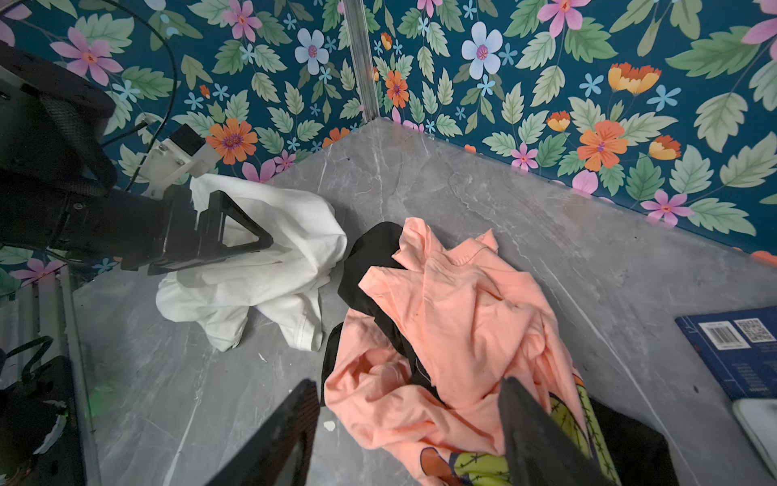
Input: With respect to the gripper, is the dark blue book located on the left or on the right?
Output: right
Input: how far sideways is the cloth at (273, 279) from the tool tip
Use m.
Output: left: 0.168 m
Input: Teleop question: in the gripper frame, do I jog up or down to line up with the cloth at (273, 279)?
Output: down
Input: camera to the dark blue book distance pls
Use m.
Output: 0.298 m
